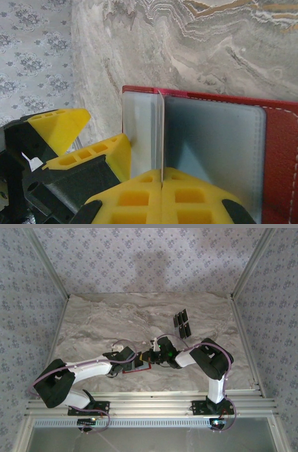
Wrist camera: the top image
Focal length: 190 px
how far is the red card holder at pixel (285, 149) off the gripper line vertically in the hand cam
3.3 centimetres up.
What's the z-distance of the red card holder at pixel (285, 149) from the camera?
About 6.1 centimetres.
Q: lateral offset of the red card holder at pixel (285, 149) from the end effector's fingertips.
3.9 centimetres to the right.
